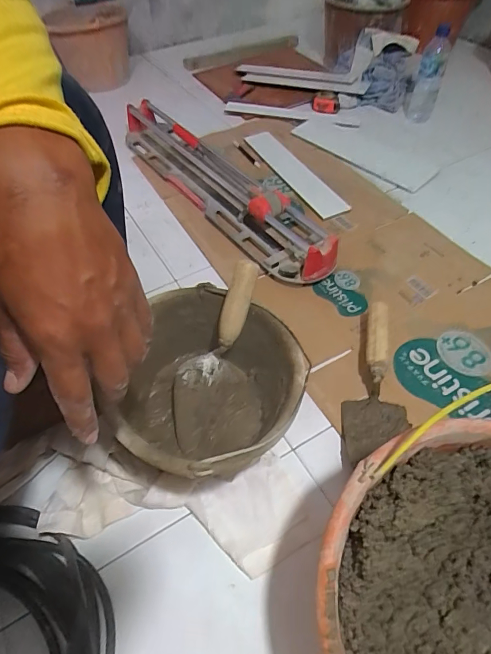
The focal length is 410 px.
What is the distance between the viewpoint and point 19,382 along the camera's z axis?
27.9 cm

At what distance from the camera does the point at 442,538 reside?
1.220ft

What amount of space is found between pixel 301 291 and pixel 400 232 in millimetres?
283

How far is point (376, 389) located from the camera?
0.610m

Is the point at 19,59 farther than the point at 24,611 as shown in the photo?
No

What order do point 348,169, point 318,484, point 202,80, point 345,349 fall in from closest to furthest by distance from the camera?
point 318,484 → point 345,349 → point 348,169 → point 202,80

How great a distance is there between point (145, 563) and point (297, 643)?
0.640ft

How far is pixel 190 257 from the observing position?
843 mm

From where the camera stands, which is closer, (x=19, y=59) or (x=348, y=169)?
(x=19, y=59)

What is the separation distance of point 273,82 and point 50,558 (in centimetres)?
136.4

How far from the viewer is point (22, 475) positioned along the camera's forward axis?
21.30 inches

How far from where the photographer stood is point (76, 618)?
45.2cm

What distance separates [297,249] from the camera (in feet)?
2.544

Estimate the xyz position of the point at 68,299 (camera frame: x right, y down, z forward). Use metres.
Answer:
(-0.104, -0.016, 0.239)

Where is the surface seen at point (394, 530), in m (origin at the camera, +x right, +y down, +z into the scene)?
(0.129, 0.177, 0.354)

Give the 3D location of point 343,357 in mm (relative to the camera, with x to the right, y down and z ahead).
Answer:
(162, 50, 673)

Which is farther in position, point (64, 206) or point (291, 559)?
point (291, 559)

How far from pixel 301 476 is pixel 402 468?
193mm

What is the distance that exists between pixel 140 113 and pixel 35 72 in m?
0.973

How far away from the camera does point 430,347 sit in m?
0.674

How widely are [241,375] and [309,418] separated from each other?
11.7 cm

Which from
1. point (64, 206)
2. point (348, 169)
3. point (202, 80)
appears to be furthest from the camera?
point (202, 80)

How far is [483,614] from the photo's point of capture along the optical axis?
37.4 cm
